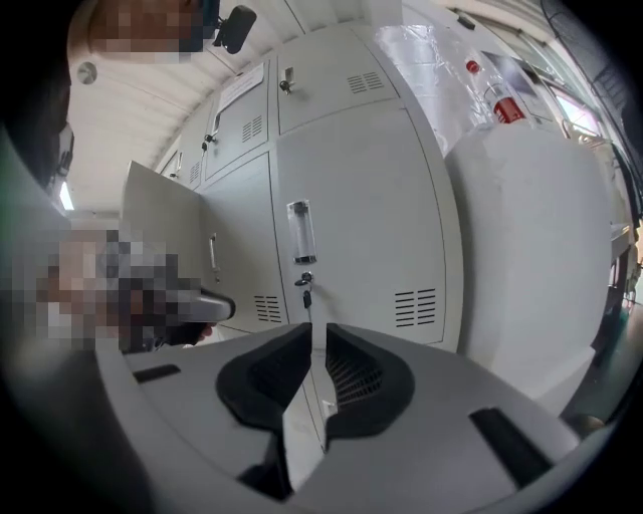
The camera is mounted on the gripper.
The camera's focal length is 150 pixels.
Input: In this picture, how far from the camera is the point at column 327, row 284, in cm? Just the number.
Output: 25.4
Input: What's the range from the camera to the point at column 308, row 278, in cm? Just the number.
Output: 25.9
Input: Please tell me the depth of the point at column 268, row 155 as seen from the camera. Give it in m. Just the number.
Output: 0.296
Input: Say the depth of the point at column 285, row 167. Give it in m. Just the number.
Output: 0.277
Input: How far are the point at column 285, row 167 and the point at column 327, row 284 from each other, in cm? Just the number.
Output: 24.2
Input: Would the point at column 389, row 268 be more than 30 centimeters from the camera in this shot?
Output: no
